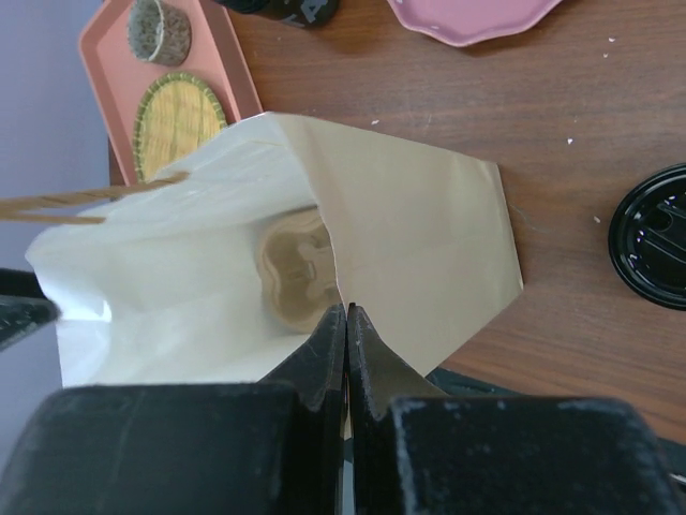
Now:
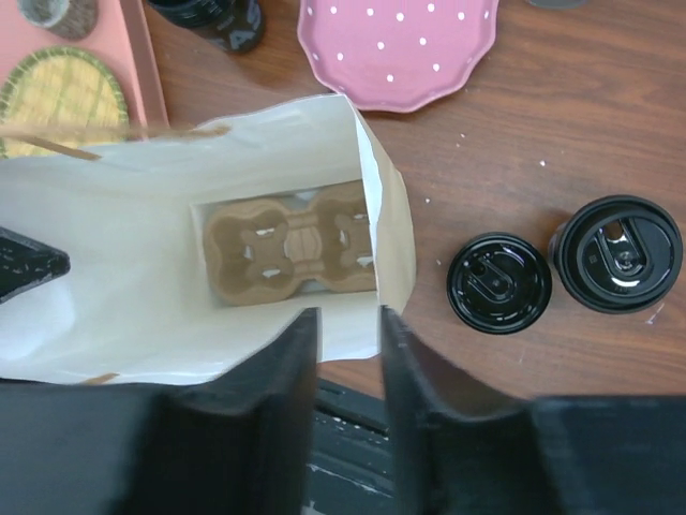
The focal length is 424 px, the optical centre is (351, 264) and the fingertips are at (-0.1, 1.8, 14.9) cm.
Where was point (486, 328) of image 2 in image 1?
[677, 303]
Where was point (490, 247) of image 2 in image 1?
[673, 187]
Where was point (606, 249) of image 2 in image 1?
out of view
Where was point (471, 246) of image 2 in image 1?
[641, 190]
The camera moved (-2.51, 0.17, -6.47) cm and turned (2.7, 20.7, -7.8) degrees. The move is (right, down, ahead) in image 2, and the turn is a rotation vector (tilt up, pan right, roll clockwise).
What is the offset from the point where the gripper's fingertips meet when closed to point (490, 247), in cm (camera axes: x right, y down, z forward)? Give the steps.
In image 1: (673, 187)
Lens distortion: small
Corrected for the turn = (673, 187) rotated by (-2.7, -20.7, 7.8) degrees = (481, 246)
Shift in x = 481 - 490 = -9 px, too small to triangulate
Estimated depth ≈ 37.6 cm
Right of the camera = (x - centre x) × depth / focal length = (490 - 351) × 37.6 / 424 = 12.3 cm
Down from the camera = (y - centre y) × depth / focal length = (247 - 264) × 37.6 / 424 = -1.5 cm
From the fingertips = (right, down, depth) - fingertips = (12.3, -1.5, 37.6) - (-0.1, 1.8, 14.9) = (12.4, -3.3, 22.7) cm
Between the fingers? no
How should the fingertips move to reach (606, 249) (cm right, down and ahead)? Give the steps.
In image 1: out of view, so can't triangulate
Estimated depth ≈ 31.0 cm
Right of the camera ≈ 18.9 cm
Down from the camera ≈ -1.1 cm
From the fingertips = (right, down, depth) - fingertips = (18.9, -1.1, 31.0) - (-0.1, 1.8, 14.9) = (19.0, -2.9, 16.1) cm
Between the fingers? no
